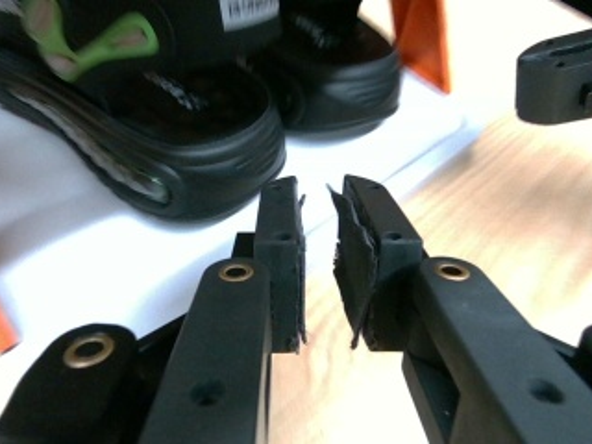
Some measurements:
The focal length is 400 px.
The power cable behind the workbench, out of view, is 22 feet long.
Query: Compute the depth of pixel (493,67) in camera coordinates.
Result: Approx. 31.2 cm
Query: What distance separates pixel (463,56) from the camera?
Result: Approx. 31.4 cm
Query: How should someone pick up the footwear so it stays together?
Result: Hold both shoes as a pair
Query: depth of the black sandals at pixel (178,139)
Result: Approx. 13.7 cm
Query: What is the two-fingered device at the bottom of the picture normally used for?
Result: Gripping and picking things up
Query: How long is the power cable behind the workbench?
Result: 22 feet
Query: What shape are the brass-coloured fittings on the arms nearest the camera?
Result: Round, like rings
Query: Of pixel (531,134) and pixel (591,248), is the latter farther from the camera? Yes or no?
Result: No
